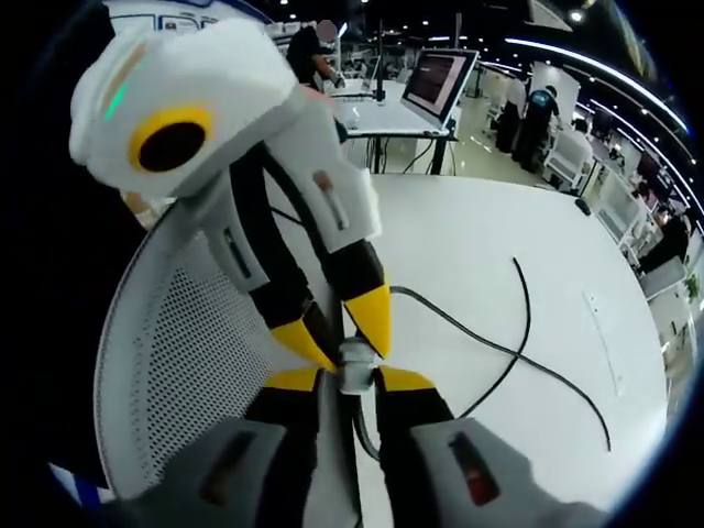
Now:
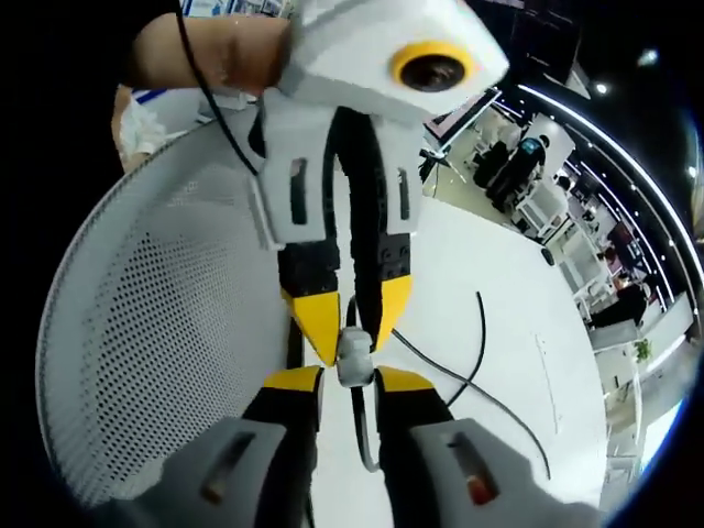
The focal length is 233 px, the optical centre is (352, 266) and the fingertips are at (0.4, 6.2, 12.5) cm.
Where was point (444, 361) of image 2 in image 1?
[490, 335]
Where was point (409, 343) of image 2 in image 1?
[451, 322]
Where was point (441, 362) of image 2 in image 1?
[487, 336]
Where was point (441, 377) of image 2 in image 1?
[489, 354]
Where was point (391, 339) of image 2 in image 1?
[431, 320]
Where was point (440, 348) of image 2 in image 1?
[483, 322]
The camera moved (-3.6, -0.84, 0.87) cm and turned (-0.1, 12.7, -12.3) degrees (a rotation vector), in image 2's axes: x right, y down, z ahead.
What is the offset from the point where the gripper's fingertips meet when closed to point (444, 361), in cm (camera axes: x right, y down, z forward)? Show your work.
Match in image 1: (490, 335)
Lens distortion: too large to triangulate
Estimated depth ≈ 32.8 cm
Right of the camera ≈ 14.7 cm
Down from the camera ≈ 15.1 cm
Offset = (right, down, depth) - fingertips = (14.7, 15.1, 32.8) - (0.4, 6.2, 12.5) = (14.3, 8.9, 20.3) cm
Between the fingers? no
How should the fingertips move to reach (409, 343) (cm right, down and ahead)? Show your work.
Match in image 1: (451, 322)
Lens distortion: too large to triangulate
Estimated depth ≈ 32.8 cm
Right of the camera ≈ 8.6 cm
Down from the camera ≈ 11.6 cm
Offset = (right, down, depth) - fingertips = (8.6, 11.6, 32.8) - (0.4, 6.2, 12.5) = (8.2, 5.4, 20.3) cm
Between the fingers? no
